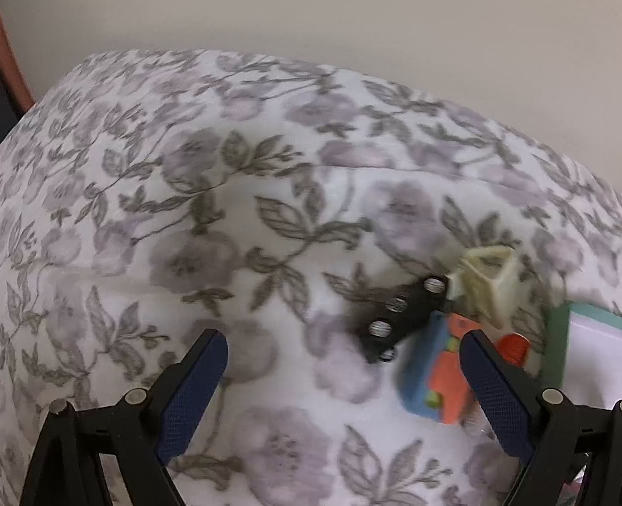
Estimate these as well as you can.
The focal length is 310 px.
**Could you check if the spot at (314, 37) is closer to the camera than 50cm? Return JSON.**
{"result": true}

**Could you check if the spot at (349, 394) is closer to the camera than 14cm? Return JSON.**
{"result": false}

**Could you check if the spot at (293, 13) is closer to the camera than 68cm? Return JSON.**
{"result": true}

**Could you check if the spot at (573, 275) is closer to the camera than 8.9cm? Return JSON.**
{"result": false}

**Could you check if the spot at (483, 126) is closer to the camera than 40cm? Return JSON.**
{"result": true}

**Could you check if the spot at (279, 414) is closer to the camera than 10cm? Return JSON.**
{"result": false}

